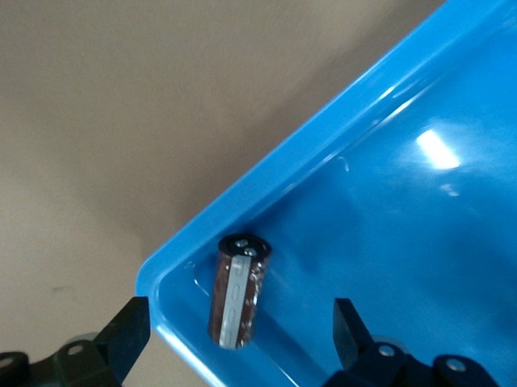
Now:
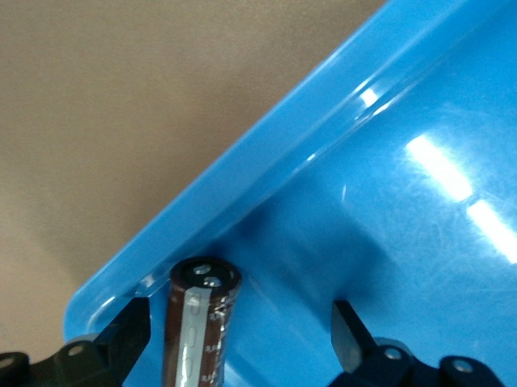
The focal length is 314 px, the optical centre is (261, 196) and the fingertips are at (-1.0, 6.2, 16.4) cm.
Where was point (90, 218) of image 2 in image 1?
[148, 204]
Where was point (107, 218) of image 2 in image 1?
[162, 203]
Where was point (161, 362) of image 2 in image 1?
[208, 314]
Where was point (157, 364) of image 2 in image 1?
[204, 316]
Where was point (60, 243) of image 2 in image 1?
[118, 219]
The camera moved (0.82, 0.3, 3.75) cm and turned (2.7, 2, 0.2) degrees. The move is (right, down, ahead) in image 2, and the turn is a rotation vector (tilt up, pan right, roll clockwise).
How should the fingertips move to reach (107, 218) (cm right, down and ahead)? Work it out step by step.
In image 1: (162, 203)
Lens distortion: small
Without the rotation = (162, 203) rotated by (-2.7, -2, -0.2) degrees = (150, 218)
Parallax in x = 150 - 107 = 43 px
Pixels from centre = 150 - 261 = -111 px
Depth = (focal length · move right - pixels from centre · move ahead) / parallax = (314 · 0.82 - (-111) · 3.75) / 43 = (257.48 - (-416.25)) / 43 = 673.73 / 43 = 15.7 cm
Right of the camera = (x - centre x) · depth / focal length = (107 - 261) · 15.7 / 314 = -7.7 cm
Down from the camera = (y - centre y) · depth / focal length = (218 - 196) · 15.7 / 314 = 1.1 cm
Offset = (right, down, depth) - fingertips = (-7.7, 1.1, 15.7) - (-1.0, 6.2, 16.4) = (-6.7, -5.1, -0.7) cm
Between the fingers? no
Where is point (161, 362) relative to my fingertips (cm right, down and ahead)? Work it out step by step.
In image 1: (208, 314)
Lens distortion: small
Without the rotation = (208, 314) rotated by (-2.7, -2, -0.2) degrees = (196, 332)
Parallax in x = 196 - 161 = 35 px
Pixels from centre = 196 - 261 = -65 px
Depth = (focal length · move right - pixels from centre · move ahead) / parallax = (314 · 0.82 - (-65) · 3.75) / 35 = (257.48 - (-243.75)) / 35 = 501.23 / 35 = 14.3 cm
Right of the camera = (x - centre x) · depth / focal length = (161 - 261) · 14.3 / 314 = -4.6 cm
Down from the camera = (y - centre y) · depth / focal length = (362 - 196) · 14.3 / 314 = 7.6 cm
Offset = (right, down, depth) - fingertips = (-4.6, 7.6, 14.3) - (-1.0, 6.2, 16.4) = (-3.6, 1.4, -2.1) cm
Between the fingers? maybe
